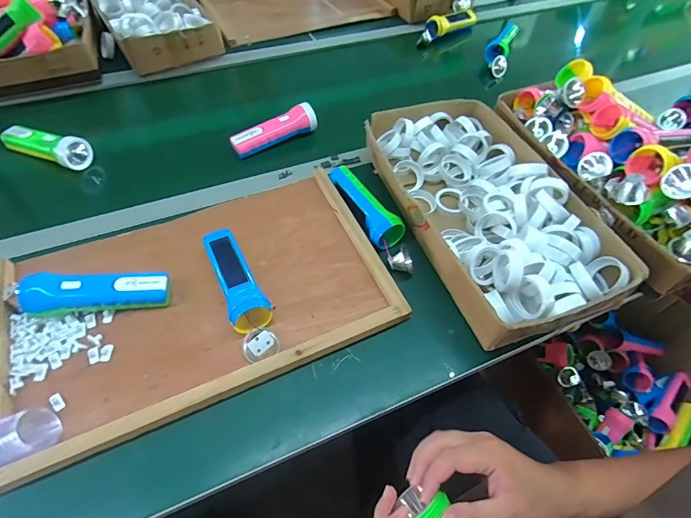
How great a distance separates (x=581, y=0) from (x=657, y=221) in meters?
1.272

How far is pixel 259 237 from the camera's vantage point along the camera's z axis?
0.578 meters

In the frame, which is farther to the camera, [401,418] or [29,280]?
[401,418]

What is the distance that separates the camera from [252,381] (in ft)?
1.444

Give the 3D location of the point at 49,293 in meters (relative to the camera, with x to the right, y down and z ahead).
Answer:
(-0.346, 0.040, 0.455)

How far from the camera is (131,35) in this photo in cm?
81.7

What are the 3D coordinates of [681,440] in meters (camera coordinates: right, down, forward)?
(0.712, 0.385, 0.824)

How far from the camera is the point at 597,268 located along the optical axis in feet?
1.734

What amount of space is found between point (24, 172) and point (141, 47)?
0.406 metres

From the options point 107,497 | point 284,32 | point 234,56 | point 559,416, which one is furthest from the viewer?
point 284,32

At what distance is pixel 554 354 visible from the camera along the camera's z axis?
2.792 feet

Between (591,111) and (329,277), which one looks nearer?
(329,277)

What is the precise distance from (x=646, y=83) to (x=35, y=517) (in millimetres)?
1392

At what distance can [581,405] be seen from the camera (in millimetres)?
857

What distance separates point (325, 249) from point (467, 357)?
0.243 m

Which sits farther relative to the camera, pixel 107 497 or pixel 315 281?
pixel 315 281

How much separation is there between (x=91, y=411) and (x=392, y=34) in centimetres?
102.1

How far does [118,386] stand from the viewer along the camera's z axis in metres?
0.444

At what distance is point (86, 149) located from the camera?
66.3cm

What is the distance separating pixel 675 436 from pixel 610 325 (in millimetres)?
256

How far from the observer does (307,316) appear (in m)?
0.505

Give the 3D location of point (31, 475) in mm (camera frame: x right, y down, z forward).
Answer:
(-306, 211, 379)

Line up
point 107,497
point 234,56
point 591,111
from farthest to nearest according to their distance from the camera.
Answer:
point 234,56
point 591,111
point 107,497
